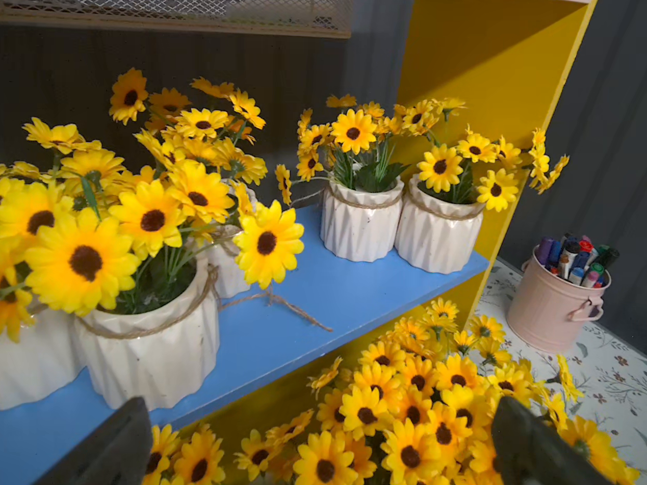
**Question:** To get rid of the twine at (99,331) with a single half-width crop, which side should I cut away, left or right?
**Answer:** left

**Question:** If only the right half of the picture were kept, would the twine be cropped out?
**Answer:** yes

